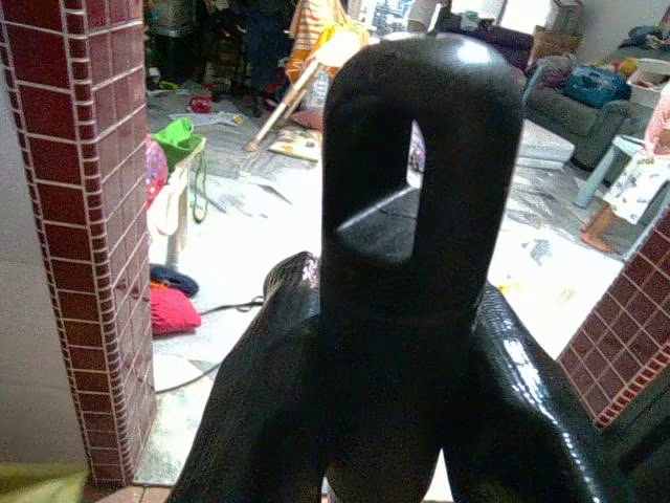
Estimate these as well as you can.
Input: Depth reading at the red brick pillar seen at (x=79, y=188)? A rough figure will do. Answer in a sentence.
Output: The photo places the red brick pillar seen at (x=79, y=188) at a depth of 46 cm.
Input: Distance of the red brick pillar seen at (x=79, y=188) relative to the spot at (x=56, y=395)? A rough figure will do. Answer in a sentence.
Output: A straight line from the spot at (x=56, y=395) to the red brick pillar seen at (x=79, y=188) would be 39 cm long.
Input: For the spot at (x=645, y=266) and the spot at (x=56, y=395), how much farther from the camera is the first? A rough figure will do. Answer in a sentence.
Output: From the camera, the spot at (x=645, y=266) is more distant than the spot at (x=56, y=395) by 13 cm.
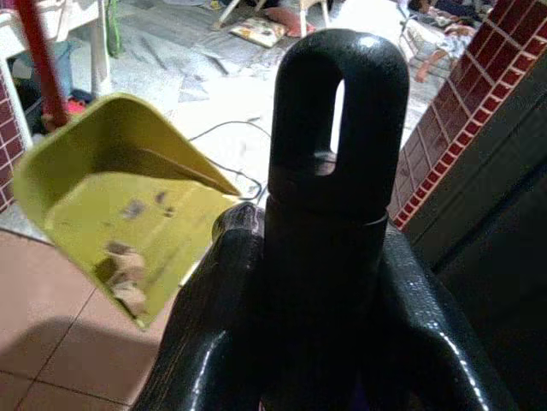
Input: Depth reading at the spot at (x=285, y=62)? A rough figure will do. Answer in a sentence.
Output: The photo places the spot at (x=285, y=62) at a depth of 6 cm.
Input: Distance of the spot at (x=294, y=49) relative to the spot at (x=527, y=160)? A rough figure will do. Answer in a sentence.
Output: A straight line from the spot at (x=527, y=160) to the spot at (x=294, y=49) would be 59 cm long.
Input: For the spot at (x=508, y=137) and the spot at (x=294, y=49), how much farther from the camera is the first? A rough figure will do. Answer in a sentence.
Output: From the camera, the spot at (x=508, y=137) is more distant than the spot at (x=294, y=49) by 44 cm.
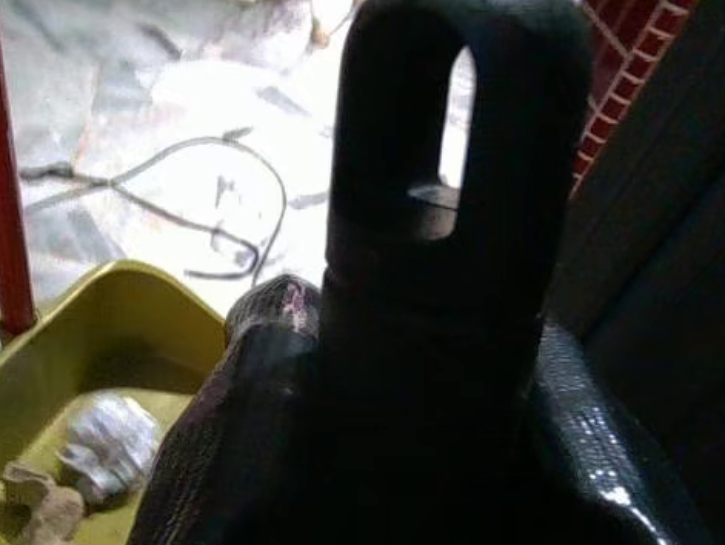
Input: Depth reading at the spot at (x=425, y=459)? A rough figure will do. Answer in a sentence.
Output: The photo places the spot at (x=425, y=459) at a depth of 6 cm.
Input: Distance of the spot at (x=425, y=459) relative to the spot at (x=187, y=473)? A rough figure will do. Answer in a sentence.
Output: A straight line from the spot at (x=187, y=473) to the spot at (x=425, y=459) would be 2 cm long.
Input: For the spot at (x=106, y=234) and the spot at (x=582, y=231), how much farther from the camera is the first? A rough figure will do. Answer in a sentence.
Output: From the camera, the spot at (x=106, y=234) is more distant than the spot at (x=582, y=231) by 51 cm.
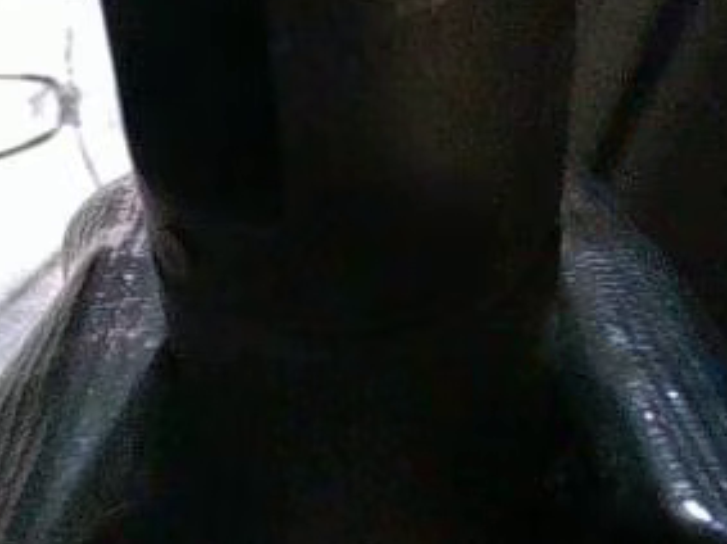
Input: Depth reading at the spot at (x=8, y=396)? A rough figure will do. Answer in a sentence.
Output: The photo places the spot at (x=8, y=396) at a depth of 6 cm.
Input: Distance of the spot at (x=586, y=306) relative to the spot at (x=70, y=129)? A rough figure will do. Answer in a sentence.
Output: A straight line from the spot at (x=70, y=129) to the spot at (x=586, y=306) would be 112 cm long.
